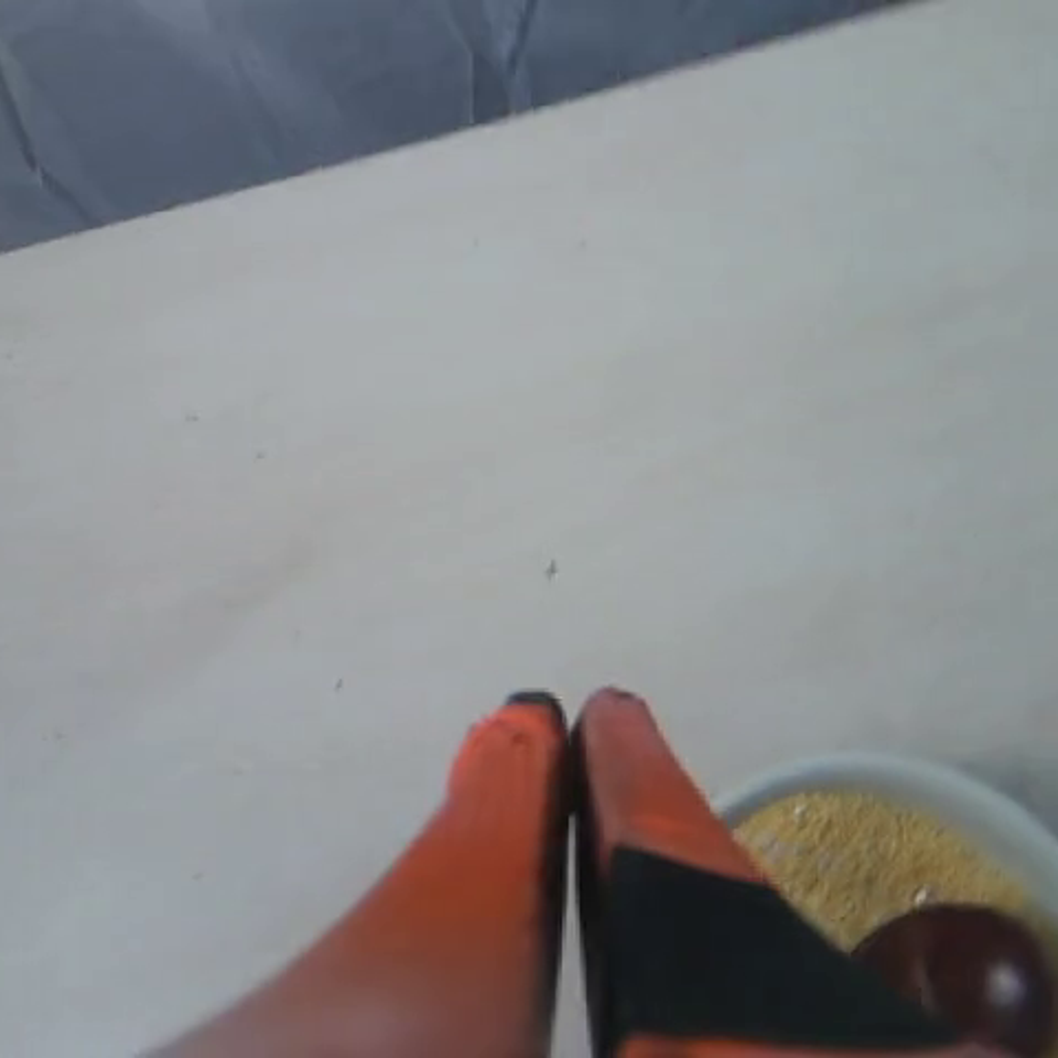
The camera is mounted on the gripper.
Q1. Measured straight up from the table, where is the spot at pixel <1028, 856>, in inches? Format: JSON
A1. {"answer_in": 1.8}

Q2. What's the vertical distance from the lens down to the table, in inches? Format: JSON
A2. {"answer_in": 13.9}

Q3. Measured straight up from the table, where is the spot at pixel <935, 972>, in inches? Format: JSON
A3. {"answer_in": 2.1}

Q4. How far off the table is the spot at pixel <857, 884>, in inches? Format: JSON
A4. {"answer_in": 1.8}

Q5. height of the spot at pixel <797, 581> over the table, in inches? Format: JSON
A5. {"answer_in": 0.0}

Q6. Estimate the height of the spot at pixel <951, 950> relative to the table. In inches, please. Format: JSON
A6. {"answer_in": 2.1}

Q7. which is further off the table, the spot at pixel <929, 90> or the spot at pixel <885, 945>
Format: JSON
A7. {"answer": "spot at pixel <885, 945>"}

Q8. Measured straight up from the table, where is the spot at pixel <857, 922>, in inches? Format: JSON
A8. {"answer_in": 1.8}

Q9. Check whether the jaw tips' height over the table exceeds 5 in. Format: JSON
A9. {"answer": true}

